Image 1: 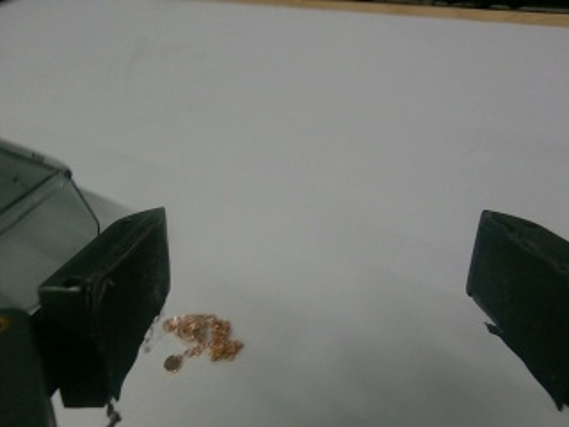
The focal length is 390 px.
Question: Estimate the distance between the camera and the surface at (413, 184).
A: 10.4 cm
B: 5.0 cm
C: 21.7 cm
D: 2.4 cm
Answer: C

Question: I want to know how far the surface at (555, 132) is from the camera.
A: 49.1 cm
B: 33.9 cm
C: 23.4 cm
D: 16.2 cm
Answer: C

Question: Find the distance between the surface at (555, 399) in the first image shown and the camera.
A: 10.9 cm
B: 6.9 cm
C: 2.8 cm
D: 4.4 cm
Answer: B

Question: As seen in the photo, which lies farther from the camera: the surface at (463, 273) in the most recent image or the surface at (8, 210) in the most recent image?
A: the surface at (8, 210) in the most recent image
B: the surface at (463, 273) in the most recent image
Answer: A

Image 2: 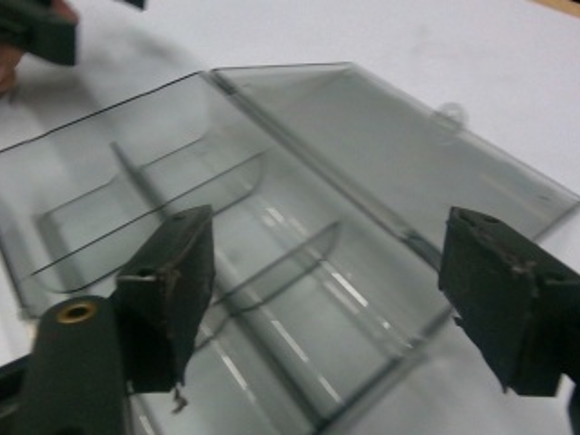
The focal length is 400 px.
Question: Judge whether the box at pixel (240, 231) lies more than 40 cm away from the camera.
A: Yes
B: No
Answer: B

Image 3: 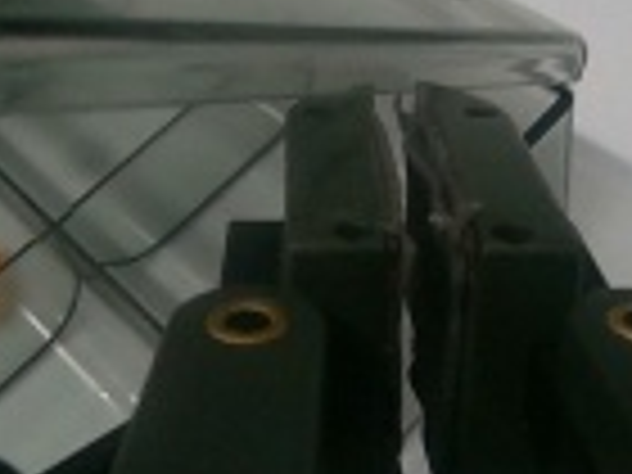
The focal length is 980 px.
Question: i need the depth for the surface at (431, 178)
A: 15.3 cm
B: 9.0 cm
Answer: B

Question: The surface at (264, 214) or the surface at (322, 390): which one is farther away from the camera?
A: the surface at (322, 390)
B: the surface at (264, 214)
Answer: B

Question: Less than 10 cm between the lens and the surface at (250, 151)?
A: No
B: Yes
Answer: A

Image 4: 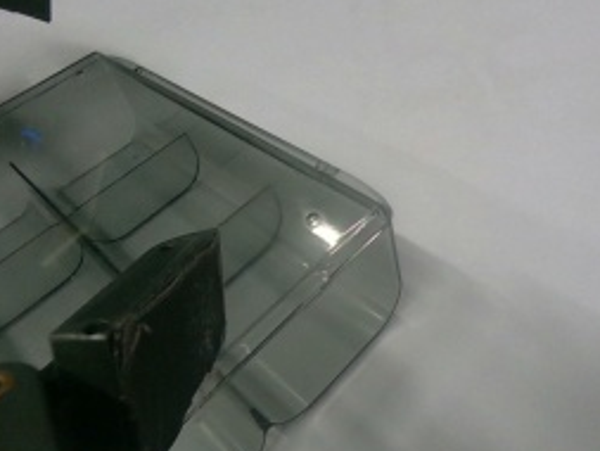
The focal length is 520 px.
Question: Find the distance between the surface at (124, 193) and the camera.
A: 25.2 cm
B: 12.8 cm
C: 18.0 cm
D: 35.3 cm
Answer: A

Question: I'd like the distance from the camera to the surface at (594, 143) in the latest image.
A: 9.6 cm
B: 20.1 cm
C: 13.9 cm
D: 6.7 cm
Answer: B

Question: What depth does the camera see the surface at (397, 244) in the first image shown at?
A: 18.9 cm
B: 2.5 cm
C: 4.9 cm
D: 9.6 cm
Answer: A

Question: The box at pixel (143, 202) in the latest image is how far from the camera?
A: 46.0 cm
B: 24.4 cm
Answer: B

